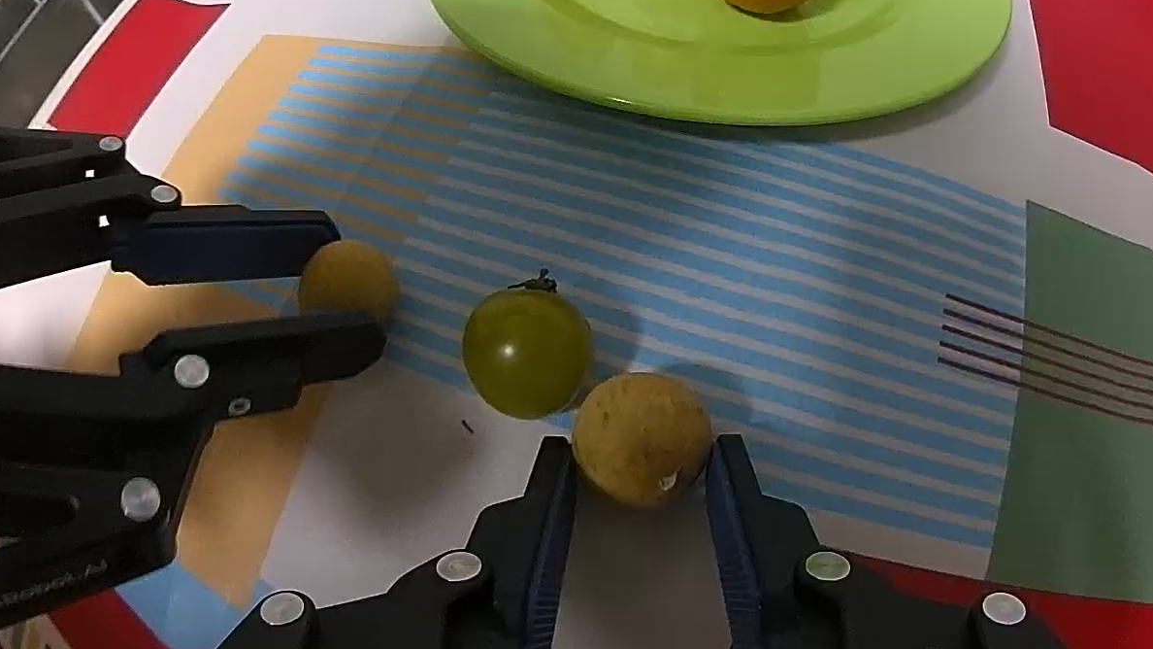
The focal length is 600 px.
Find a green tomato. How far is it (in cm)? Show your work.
Position in the image: (528, 349)
Edges: (500, 290), (558, 413)
Span in the image = √((558 − 500)² + (413 − 290)²) = 136 px
Actual span ≈ 2.8 cm
Distance from the camera = focal length × actual span / span in the image = 600 × 2.8 / 136 = 12.4 cm
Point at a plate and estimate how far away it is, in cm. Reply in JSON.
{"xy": [826, 72], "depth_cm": 15.5}
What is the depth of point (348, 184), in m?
0.164
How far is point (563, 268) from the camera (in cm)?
14.9
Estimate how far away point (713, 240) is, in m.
0.150
